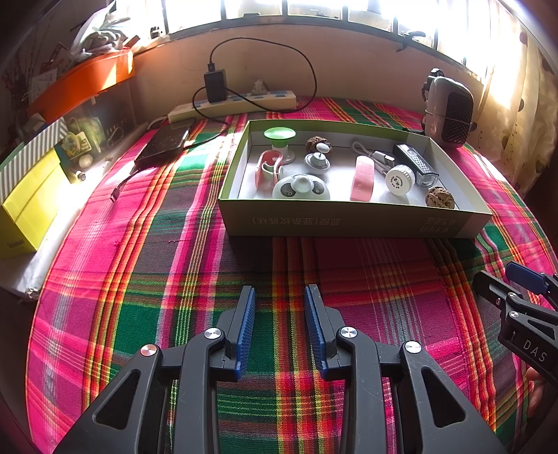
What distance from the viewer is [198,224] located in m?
0.169

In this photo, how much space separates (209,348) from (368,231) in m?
0.126

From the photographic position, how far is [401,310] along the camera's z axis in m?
0.117

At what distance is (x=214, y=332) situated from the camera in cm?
7.6

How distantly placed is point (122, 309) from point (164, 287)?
40 mm

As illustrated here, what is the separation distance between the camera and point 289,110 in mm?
351

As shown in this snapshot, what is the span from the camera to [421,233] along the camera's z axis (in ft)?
0.478

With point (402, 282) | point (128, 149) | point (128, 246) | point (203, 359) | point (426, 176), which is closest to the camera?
point (203, 359)

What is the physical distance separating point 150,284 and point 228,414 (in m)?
0.103

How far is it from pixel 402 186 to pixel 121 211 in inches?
11.40

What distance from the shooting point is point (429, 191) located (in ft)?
0.526

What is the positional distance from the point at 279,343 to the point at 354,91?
1.839 feet

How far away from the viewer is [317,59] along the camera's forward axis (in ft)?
1.194

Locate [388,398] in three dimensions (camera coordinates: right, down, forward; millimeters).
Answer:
(61, 90, 83)

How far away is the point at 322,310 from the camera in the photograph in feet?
0.299

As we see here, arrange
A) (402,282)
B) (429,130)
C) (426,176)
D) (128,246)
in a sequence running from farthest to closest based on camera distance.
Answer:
(429,130) > (426,176) > (128,246) > (402,282)

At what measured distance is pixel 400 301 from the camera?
121 millimetres

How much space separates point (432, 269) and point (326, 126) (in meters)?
0.186

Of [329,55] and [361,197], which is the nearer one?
[361,197]

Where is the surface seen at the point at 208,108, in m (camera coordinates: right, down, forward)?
(-0.134, -0.243, 0.337)

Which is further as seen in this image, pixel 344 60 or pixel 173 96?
pixel 173 96

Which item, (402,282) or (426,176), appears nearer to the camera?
(402,282)

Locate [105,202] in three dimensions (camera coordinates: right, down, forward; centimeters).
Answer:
(-21.8, -4.4, 20.2)
